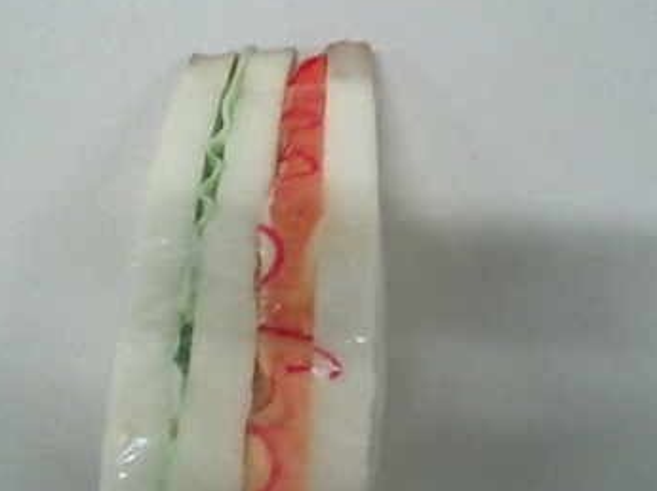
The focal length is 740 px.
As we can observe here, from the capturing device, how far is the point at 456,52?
0.188m

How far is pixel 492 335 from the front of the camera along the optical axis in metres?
0.203

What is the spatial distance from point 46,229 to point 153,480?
10.0 cm

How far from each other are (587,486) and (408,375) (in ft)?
0.206

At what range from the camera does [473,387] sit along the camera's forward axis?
206 mm

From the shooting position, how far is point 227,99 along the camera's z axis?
17.5cm

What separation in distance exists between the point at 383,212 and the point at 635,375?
83 millimetres

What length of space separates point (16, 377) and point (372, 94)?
13.2 cm

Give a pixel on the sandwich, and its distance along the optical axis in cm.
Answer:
(242, 408), 13.0 cm

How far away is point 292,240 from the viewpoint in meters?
0.147

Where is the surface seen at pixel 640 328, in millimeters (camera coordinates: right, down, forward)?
(84, 23, 200)

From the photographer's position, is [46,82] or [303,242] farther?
[46,82]

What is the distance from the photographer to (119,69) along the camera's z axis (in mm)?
193

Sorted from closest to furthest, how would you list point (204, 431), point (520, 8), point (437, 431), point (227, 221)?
point (204, 431) → point (227, 221) → point (520, 8) → point (437, 431)

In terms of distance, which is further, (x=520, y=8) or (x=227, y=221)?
(x=520, y=8)

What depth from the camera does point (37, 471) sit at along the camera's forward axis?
219 mm

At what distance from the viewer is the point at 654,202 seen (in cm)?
19.3

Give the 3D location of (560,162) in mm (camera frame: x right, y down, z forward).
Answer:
(59, -21, 192)
